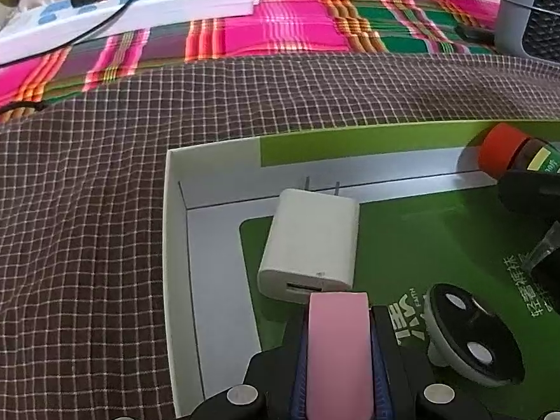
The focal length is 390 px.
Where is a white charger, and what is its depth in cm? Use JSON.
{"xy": [309, 250], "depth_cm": 13.5}
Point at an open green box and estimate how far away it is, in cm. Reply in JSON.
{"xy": [222, 180], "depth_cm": 15.9}
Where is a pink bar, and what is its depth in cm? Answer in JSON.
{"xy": [337, 368], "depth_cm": 10.1}
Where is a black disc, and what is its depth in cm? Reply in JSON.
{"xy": [473, 342], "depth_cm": 11.5}
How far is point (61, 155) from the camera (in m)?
0.173
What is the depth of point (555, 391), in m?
0.128
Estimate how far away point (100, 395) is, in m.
0.109
